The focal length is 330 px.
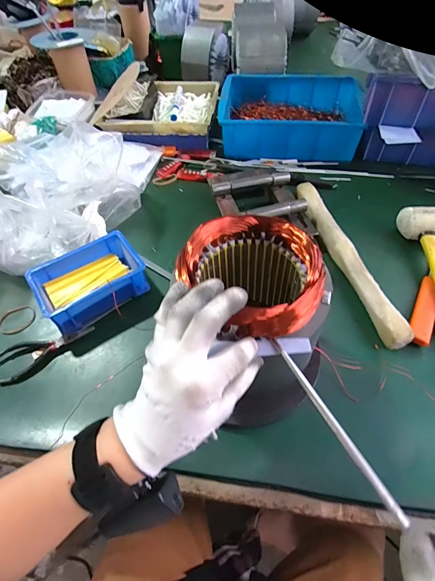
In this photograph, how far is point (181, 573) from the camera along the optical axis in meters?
0.469

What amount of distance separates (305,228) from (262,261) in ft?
0.692

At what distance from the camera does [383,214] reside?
1.965 feet

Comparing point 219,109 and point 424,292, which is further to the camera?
point 219,109

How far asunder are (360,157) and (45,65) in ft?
2.766

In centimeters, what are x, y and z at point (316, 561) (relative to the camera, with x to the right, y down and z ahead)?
(14.5, 39.4, 48.2)

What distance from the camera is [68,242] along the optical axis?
538 millimetres

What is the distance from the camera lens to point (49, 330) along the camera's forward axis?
49.4 cm

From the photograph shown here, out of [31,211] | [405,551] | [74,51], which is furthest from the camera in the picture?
[74,51]

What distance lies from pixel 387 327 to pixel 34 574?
35.94 inches

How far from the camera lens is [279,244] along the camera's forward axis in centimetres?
35.1

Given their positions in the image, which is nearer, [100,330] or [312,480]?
[312,480]

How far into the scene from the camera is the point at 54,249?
0.571 m

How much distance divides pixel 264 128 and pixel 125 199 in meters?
0.308

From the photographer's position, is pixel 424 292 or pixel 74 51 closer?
pixel 424 292

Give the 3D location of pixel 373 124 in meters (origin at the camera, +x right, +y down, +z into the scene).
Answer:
(0.290, -0.308, 0.615)

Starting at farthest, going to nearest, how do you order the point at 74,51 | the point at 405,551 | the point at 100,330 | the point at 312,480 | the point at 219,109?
1. the point at 74,51
2. the point at 219,109
3. the point at 100,330
4. the point at 312,480
5. the point at 405,551

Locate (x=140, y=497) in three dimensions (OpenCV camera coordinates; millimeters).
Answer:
(-64, 171, 274)

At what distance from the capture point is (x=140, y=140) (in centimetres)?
72.8

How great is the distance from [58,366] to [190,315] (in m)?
0.282

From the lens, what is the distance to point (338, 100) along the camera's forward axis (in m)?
0.761

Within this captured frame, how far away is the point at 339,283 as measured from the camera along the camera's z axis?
0.504 m

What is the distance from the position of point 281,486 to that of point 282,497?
0.036 feet
